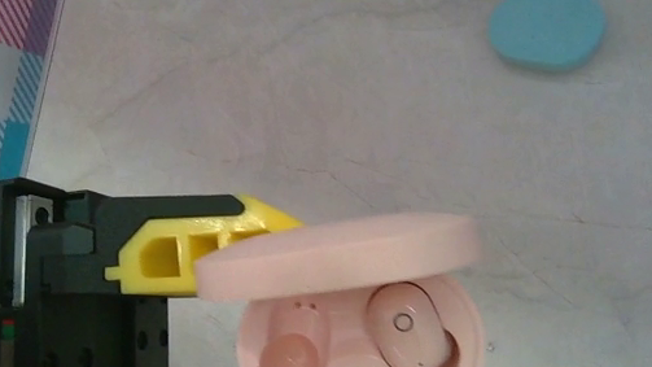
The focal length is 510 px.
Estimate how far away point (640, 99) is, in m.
0.281
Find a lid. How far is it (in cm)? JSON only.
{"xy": [373, 250], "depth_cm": 8.7}
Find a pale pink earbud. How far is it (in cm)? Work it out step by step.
Pixel: (406, 328)
Edges: (378, 347), (436, 314)
Apparent size = √((436 − 378)² + (347 − 314)²) = 67 px
Actual size ≈ 1.4 cm
Distance from the camera = focal length × actual size ÷ apparent size = 510 × 1.4 ÷ 67 = 10.7 cm
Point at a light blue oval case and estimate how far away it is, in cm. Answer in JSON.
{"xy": [543, 29], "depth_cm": 28.6}
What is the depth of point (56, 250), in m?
0.133
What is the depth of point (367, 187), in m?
0.367
